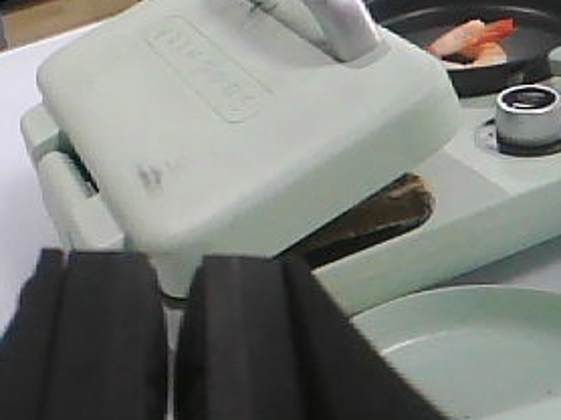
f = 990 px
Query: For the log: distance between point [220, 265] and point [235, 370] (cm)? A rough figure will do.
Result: 2 centimetres.
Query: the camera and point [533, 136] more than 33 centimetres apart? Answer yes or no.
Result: Yes.
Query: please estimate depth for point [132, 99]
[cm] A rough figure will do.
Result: 53 centimetres.
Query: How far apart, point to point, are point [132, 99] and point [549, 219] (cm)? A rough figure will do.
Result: 22 centimetres.
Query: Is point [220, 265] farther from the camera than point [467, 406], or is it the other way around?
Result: Point [467, 406].
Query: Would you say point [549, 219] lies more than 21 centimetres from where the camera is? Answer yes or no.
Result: Yes.
